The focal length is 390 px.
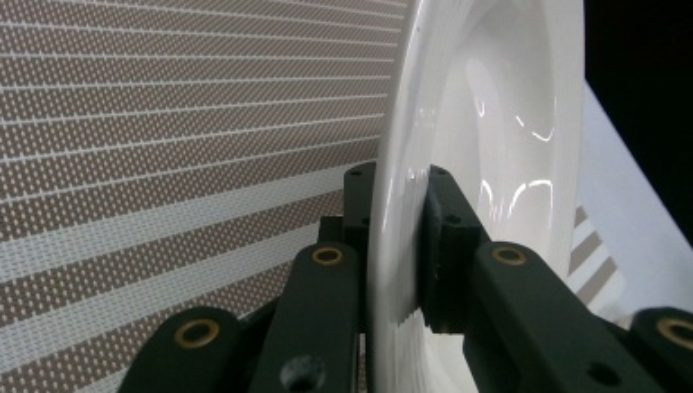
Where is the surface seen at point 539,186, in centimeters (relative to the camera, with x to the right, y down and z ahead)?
(9.2, -0.5, 18.4)

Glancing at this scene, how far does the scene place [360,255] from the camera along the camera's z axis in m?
0.09

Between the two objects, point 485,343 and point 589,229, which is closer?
point 485,343

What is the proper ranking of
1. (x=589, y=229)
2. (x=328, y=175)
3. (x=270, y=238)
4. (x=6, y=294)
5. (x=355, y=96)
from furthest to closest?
(x=589, y=229) → (x=355, y=96) → (x=328, y=175) → (x=270, y=238) → (x=6, y=294)

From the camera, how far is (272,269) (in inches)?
5.93

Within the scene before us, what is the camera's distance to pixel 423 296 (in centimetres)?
8.6

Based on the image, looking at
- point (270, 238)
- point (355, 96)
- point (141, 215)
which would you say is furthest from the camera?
point (355, 96)

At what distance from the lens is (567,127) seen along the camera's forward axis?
186mm

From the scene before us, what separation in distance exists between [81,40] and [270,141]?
79 mm

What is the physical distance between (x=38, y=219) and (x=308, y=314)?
103 millimetres

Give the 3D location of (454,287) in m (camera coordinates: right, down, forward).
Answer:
(0.022, 0.019, 0.080)

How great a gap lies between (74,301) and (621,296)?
34.1cm

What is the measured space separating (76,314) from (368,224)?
9.1 cm

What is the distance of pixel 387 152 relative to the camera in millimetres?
74

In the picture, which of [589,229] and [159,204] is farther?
[589,229]

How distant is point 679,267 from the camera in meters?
0.37

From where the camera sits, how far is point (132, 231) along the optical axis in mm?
129

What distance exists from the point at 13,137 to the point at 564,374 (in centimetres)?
15.5

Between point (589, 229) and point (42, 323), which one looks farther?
point (589, 229)

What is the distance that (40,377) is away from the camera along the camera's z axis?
0.10m

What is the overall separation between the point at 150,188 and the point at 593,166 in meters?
0.38

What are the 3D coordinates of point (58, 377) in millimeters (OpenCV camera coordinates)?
(-77, 48, 106)

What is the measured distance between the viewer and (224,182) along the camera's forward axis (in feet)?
0.51
